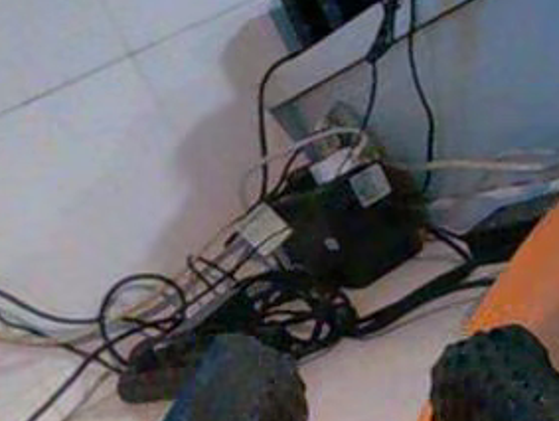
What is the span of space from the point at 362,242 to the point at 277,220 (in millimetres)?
95

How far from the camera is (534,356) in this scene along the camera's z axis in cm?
8.7

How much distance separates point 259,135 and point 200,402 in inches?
33.96

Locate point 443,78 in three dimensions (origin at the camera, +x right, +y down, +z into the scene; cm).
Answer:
(14.6, -11.7, 70.1)

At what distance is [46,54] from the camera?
0.87 meters

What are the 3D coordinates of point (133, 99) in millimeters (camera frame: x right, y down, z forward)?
(-161, -122, 892)

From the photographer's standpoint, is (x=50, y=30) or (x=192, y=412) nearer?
(x=192, y=412)

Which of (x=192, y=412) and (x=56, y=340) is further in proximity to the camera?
(x=56, y=340)

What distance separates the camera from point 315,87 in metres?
0.88

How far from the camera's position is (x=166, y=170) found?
0.90m

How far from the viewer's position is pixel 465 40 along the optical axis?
2.124ft

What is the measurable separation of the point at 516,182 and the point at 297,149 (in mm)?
276

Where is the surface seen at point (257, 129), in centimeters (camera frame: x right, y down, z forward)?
(-2.5, -9.4, 93.6)

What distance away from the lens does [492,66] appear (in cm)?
63.7

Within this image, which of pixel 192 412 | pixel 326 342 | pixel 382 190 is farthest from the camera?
pixel 382 190

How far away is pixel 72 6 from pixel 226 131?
21.1 cm

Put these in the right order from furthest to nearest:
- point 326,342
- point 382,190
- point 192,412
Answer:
point 382,190, point 326,342, point 192,412

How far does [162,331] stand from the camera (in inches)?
32.51

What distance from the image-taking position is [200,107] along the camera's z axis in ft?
3.01

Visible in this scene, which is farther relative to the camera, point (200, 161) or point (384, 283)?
point (200, 161)

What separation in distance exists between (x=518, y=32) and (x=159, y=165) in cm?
44.5

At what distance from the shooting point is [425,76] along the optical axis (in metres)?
0.72

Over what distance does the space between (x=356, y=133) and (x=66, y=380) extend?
0.41m
